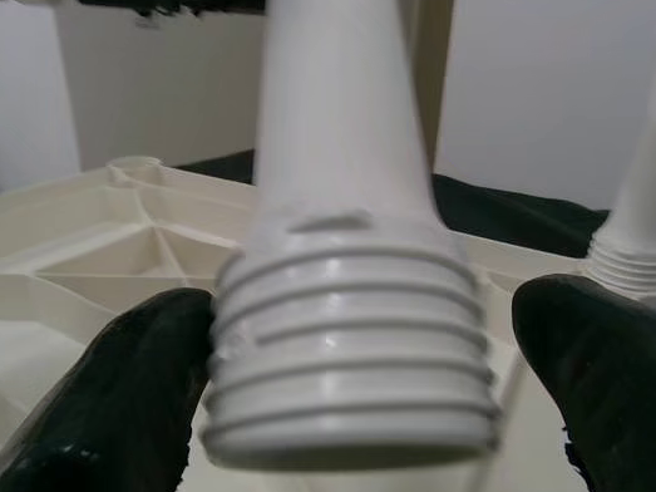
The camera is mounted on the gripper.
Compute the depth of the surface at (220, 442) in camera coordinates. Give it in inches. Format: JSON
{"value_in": 2.9}

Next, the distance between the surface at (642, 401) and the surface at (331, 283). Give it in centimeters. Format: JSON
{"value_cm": 4.3}

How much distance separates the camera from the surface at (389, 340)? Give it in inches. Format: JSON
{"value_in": 2.7}

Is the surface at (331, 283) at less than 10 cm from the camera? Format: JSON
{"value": true}

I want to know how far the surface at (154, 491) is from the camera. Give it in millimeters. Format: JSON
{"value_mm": 66}

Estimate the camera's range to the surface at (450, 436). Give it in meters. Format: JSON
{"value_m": 0.070}

